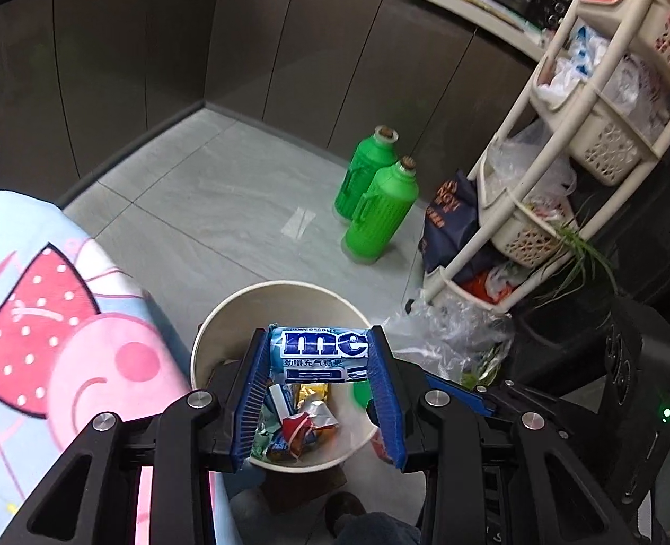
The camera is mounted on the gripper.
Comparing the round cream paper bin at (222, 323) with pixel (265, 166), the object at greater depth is pixel (265, 166).
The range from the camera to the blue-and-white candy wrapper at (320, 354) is 119 millimeters.
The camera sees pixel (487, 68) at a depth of 785 millimeters.
